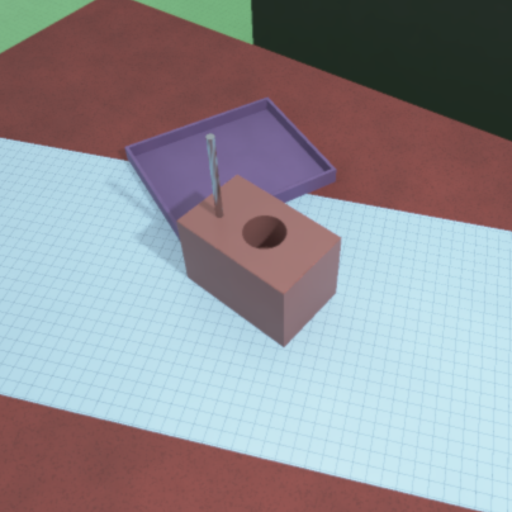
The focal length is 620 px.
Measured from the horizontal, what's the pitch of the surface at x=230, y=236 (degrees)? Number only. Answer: 0
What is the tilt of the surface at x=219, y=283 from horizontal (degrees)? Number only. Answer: 90
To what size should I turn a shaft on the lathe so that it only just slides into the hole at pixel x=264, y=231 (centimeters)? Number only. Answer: 2.7
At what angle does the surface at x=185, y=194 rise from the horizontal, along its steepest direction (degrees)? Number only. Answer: 0
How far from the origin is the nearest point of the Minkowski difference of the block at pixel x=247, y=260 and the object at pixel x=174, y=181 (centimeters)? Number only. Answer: 0.8
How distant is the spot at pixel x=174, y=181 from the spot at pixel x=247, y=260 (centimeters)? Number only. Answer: 14.7
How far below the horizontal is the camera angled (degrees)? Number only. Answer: 51
